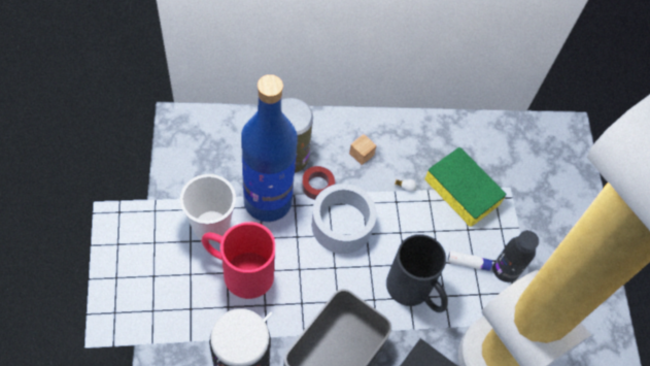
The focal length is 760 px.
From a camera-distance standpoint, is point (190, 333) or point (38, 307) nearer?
point (190, 333)

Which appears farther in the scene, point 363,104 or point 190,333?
point 363,104

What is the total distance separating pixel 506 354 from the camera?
984mm

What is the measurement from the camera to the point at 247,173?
3.493ft

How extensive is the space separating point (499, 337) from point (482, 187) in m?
0.28

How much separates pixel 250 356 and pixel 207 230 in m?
0.23

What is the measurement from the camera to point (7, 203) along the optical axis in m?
1.96

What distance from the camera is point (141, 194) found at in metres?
2.00

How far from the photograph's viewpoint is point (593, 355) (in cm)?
110.8

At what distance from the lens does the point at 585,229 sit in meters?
0.68

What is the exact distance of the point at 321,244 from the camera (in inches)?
45.43

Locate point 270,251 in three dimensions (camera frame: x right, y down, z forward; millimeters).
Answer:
(-78, 98, 1090)

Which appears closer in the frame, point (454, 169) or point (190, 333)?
point (190, 333)

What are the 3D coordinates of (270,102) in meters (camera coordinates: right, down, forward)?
(-0.067, -0.098, 0.932)

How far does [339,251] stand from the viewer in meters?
1.15

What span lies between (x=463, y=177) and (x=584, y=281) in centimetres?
48.4

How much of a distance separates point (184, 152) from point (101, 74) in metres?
1.07
